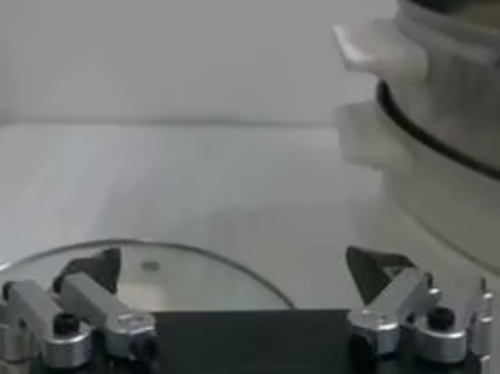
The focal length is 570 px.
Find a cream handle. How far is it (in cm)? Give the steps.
Position in the image: (378, 50)
Opposite edges: (341, 52), (423, 52)
Apparent size = 423 - 341 = 82 px
Physical size ≈ 4.6 cm
Distance from the camera = focal length × physical size / apparent size = 570 × 4.6 / 82 = 32.0 cm
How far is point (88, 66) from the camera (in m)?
0.69
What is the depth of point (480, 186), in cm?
29.2
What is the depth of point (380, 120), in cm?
36.5
